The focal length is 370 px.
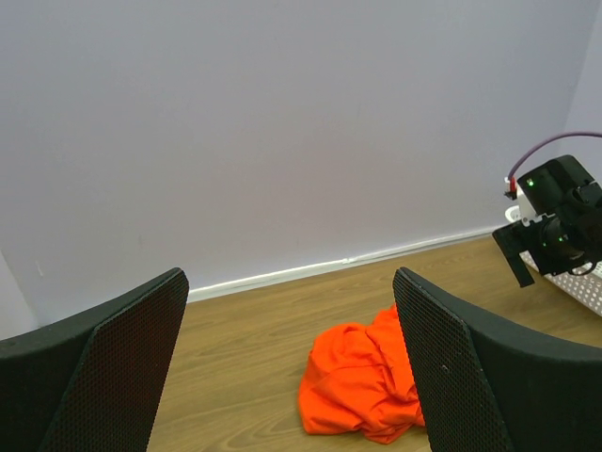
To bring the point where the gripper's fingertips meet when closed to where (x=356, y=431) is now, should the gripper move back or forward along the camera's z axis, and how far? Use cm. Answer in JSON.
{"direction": "forward", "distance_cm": 32.1}

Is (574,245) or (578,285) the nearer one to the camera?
(574,245)

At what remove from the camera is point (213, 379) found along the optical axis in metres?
0.552

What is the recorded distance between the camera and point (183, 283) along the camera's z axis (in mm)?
149

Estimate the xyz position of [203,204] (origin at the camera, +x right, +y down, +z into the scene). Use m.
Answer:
(-0.185, -0.049, 0.680)

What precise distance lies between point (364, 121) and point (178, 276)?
2.060 feet

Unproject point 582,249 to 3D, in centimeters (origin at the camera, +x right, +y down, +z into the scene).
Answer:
(35.6, 2.3, 46.5)

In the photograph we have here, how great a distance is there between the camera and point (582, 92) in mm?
806

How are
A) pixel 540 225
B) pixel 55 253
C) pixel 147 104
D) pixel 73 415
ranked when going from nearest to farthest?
pixel 73 415 → pixel 540 225 → pixel 147 104 → pixel 55 253

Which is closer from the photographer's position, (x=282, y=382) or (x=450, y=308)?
(x=450, y=308)

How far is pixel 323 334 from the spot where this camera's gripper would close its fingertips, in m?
0.431

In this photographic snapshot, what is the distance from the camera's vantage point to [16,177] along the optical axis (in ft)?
1.859

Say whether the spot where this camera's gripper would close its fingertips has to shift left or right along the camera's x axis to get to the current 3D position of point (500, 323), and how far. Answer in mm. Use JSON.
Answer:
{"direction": "right", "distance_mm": 54}

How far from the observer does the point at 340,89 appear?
661 mm

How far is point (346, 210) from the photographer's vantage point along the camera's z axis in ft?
2.564

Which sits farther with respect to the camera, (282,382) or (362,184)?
(362,184)

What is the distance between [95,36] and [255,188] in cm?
33.6

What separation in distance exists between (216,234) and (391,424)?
449 mm

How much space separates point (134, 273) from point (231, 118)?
0.347 metres

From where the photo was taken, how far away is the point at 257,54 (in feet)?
1.941

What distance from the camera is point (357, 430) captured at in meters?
0.472

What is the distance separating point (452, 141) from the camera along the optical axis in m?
0.786

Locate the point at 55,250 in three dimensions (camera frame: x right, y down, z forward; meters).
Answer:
(-0.433, 0.034, 0.635)

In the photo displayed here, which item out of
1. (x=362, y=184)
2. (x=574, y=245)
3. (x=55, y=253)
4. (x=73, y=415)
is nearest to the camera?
(x=73, y=415)

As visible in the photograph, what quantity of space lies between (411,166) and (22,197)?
0.713m

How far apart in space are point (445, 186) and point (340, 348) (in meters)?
0.494

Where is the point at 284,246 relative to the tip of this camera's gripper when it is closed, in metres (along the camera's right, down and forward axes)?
(-0.035, 0.015, 0.626)
